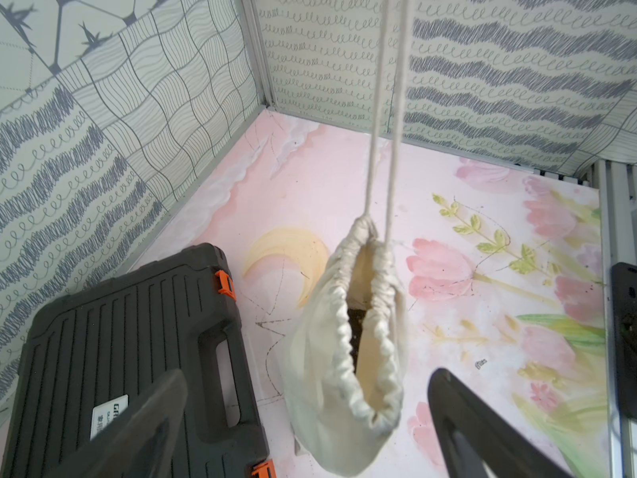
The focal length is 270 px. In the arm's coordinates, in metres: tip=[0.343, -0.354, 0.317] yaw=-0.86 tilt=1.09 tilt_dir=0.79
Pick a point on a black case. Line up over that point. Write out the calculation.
Black case: at (150, 322)
Going straight down, the gripper lands at: (345, 419)
Gap right in the picture: about -0.243 m
Gap up in the picture: about 0.101 m
Picture right, in the arm's axes = (cos(yaw), sin(yaw)) = (cos(-0.86), sin(-0.86)) = (0.652, -0.758)
Picture up, in the arm's axes = (-sin(yaw), cos(yaw)) = (0.758, 0.652)
Move = gap right * picture right + gap up * picture up = -0.243 * (0.652, -0.758) + 0.101 * (0.758, 0.652) = (-0.082, 0.250) m
New position = tip + move = (0.343, -0.354) + (-0.082, 0.250) = (0.261, -0.104) m
Length of the move = sqrt((-0.082)^2 + 0.250^2) = 0.263 m
Lined up to begin with (within 0.02 m)? 0.263 >= 0.02, so no
